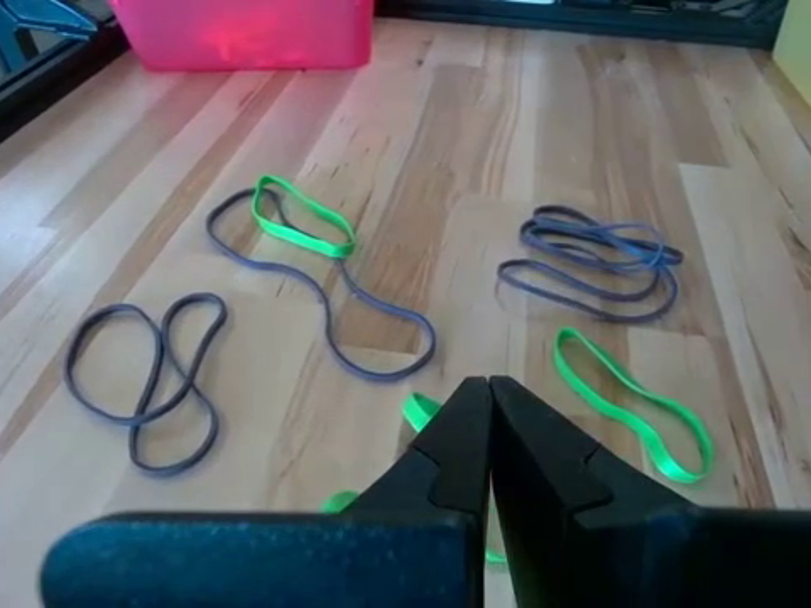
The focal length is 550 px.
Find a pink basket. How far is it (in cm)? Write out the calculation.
Pixel: (190, 34)
Edge pixels: (127, 35), (370, 35)
Apparent size = 370 - 127 = 243 px
Real size ~ 16.7 cm
Distance = focal length * real size / apparent size = 550 * 16.7 / 243 = 37.8 cm
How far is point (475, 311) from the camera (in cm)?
24.3
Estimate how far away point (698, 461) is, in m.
0.195
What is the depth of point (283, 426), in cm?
20.0
